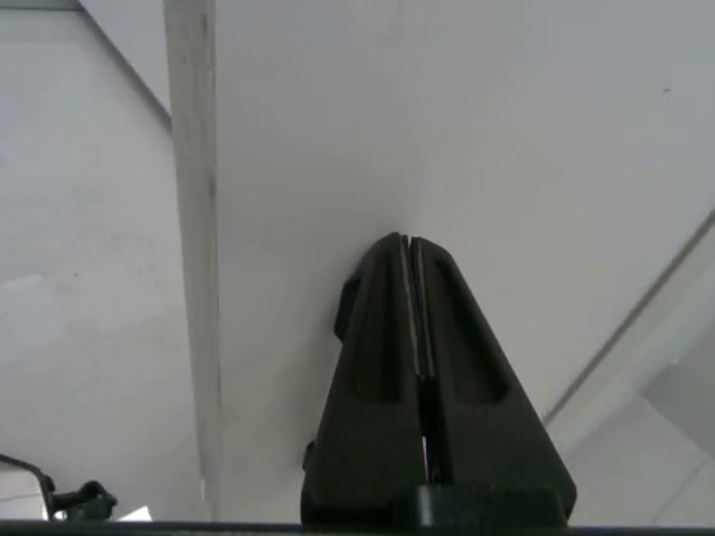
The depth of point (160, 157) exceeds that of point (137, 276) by 332 mm.
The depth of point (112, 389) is 826 mm.
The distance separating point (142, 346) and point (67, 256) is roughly 299 mm.
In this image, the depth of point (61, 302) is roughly 943 mm.
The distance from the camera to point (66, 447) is 743 mm.
